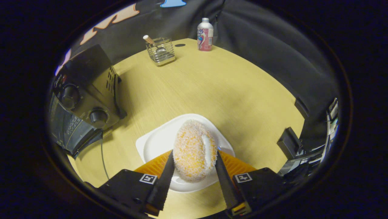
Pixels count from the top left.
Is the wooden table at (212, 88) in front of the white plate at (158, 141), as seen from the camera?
no
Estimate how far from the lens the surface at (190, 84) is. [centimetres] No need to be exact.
About 23 cm.
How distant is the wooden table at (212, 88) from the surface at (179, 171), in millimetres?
They're about 203 mm apart.
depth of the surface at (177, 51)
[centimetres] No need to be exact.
The depth is 33 cm.
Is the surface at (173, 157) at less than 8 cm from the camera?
no
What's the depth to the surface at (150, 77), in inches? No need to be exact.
Around 10 in.
